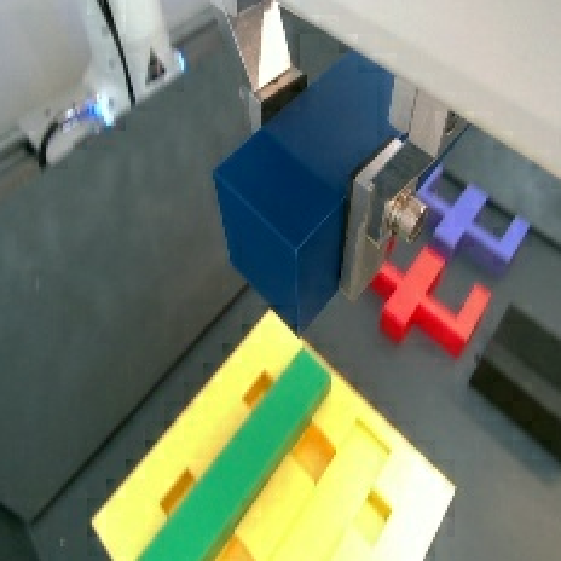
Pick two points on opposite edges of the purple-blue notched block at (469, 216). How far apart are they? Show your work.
Physical size ~ 10.2 cm
Opposite edges: (447, 256), (483, 193)
Size in pixels = sqrt((483 - 447)**2 + (256 - 193)**2) = 73 px
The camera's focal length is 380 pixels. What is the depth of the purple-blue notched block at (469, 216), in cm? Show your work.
Depth = focal length * physical size / size in pixels = 380 * 10.2 / 73 = 53.1 cm
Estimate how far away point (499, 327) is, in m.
0.458
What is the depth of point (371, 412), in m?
0.372
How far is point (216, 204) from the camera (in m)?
0.477
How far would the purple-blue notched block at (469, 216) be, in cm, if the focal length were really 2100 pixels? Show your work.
Depth = focal length * physical size / size in pixels = 2100 * 10.2 / 73 = 293.4 cm
